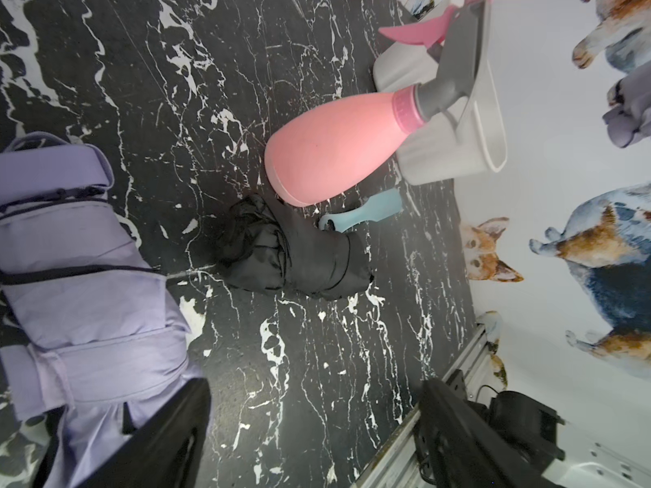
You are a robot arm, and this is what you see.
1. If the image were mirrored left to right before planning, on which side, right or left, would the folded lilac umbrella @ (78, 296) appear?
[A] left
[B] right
[B]
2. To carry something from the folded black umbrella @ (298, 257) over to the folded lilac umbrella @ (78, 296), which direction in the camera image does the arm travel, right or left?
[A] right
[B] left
[B]
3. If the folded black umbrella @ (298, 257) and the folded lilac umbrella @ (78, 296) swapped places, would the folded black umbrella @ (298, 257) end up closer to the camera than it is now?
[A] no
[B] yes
[B]
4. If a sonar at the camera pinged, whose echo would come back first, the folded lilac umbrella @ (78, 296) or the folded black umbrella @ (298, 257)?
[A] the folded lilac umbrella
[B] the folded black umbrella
[A]
